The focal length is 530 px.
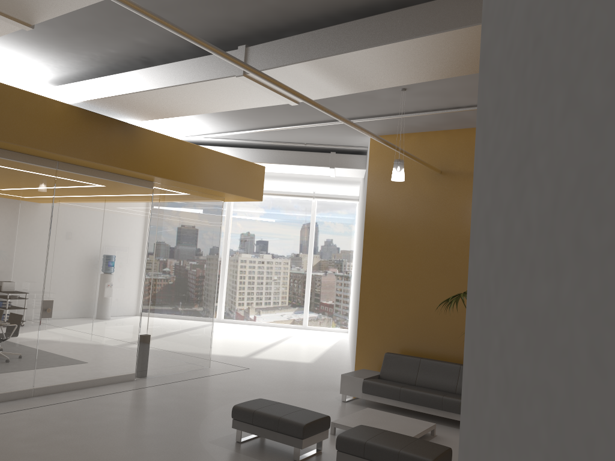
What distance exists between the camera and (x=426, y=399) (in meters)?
7.50

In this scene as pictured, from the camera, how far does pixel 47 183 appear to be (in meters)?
7.42

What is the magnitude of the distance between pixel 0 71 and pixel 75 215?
228cm

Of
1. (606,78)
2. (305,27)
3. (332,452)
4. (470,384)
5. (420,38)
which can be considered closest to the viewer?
(606,78)

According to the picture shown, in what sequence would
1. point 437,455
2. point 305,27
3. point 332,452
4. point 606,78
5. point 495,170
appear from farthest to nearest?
point 332,452, point 305,27, point 437,455, point 495,170, point 606,78

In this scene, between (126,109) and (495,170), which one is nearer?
(495,170)

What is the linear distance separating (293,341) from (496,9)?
13.6 meters

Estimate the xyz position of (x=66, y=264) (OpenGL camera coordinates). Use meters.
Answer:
(-3.47, -0.49, -7.69)

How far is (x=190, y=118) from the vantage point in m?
9.36

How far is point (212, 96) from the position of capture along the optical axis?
6448 mm

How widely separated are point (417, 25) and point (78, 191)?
5.53 meters

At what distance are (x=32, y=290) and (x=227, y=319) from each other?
420 inches

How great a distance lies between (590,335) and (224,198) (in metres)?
9.88

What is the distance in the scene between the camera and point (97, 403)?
725 cm

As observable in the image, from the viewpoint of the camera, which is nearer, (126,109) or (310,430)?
(310,430)

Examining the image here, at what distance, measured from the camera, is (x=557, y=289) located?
2.80 feet

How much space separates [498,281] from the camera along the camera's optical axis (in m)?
1.17

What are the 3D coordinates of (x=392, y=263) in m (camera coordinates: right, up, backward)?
(1.46, -0.56, -9.18)

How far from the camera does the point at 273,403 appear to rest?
20.6 ft

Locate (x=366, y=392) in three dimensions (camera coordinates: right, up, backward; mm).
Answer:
(884, -2444, -8043)

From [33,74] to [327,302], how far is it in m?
11.8

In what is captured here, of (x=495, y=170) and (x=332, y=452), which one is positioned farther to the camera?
(x=332, y=452)

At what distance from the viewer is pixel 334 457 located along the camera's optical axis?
19.1ft
